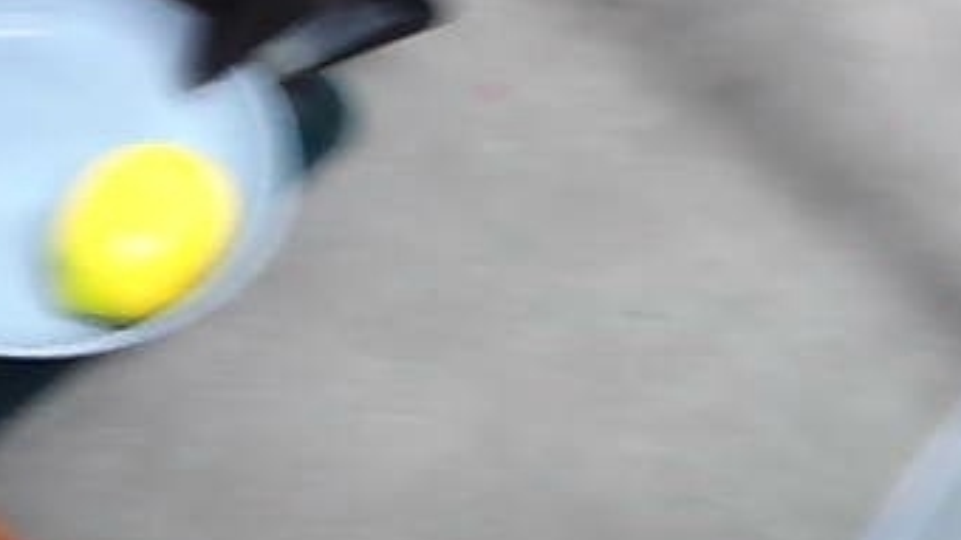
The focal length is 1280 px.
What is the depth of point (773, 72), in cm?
63.5
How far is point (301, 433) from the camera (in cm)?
49.9
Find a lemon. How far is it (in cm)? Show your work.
Location: (148, 219)
Edges: (65, 303), (207, 161)
Size in pixels = √((207 - 65)² + (303 - 161)²) = 201 px
Physical size ≈ 7.6 cm
Depth = focal length · physical size / size in pixels = 1280 · 7.6 / 201 = 48.4 cm
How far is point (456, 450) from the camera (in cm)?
50.4
